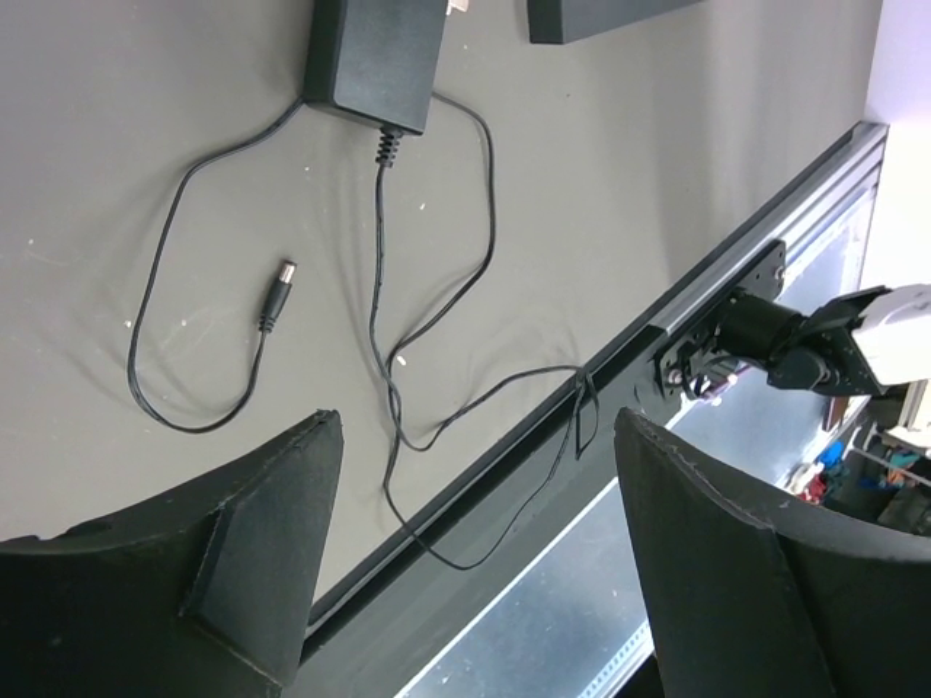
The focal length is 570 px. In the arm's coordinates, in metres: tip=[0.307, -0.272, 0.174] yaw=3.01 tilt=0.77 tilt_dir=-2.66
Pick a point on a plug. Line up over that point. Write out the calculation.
Plug: at (274, 298)
Where the gripper would land: (266, 272)
Error right in the picture ~ 0.001 m
Error up in the picture ~ -0.012 m
Picture right, in the arm's axes = (cos(yaw), sin(yaw)) = (cos(3.01), sin(3.01)) = (-0.991, 0.131)
Picture up, in the arm's axes = (-sin(yaw), cos(yaw)) = (-0.131, -0.991)
Move = error right * picture right + error up * picture up = 0.001 * (-0.991, 0.131) + (-0.012) * (-0.131, -0.991) = (0.001, 0.012) m
New position = tip + move = (0.307, -0.272) + (0.001, 0.012) = (0.308, -0.260) m
Distance to move = sqrt(0.001**2 + 0.012**2) = 0.012 m
Lined up before the move (within 0.02 m)? 0.012 < 0.02, so yes
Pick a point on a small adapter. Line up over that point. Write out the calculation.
Small adapter: at (371, 60)
Where the gripper would land: (266, 272)
Error right in the picture ~ 0.043 m
Error up in the picture ~ 0.087 m
Picture right, in the arm's axes = (cos(yaw), sin(yaw)) = (cos(3.01), sin(3.01)) = (-0.991, 0.131)
Picture up, in the arm's axes = (-sin(yaw), cos(yaw)) = (-0.131, -0.991)
Move = error right * picture right + error up * picture up = 0.043 * (-0.991, 0.131) + 0.087 * (-0.131, -0.991) = (-0.054, -0.081) m
New position = tip + move = (0.307, -0.272) + (-0.054, -0.081) = (0.253, -0.353) m
Distance to move = sqrt((-0.054)**2 + (-0.081)**2) = 0.097 m
Lined up before the move (within 0.02 m)? 0.097 >= 0.02, so no
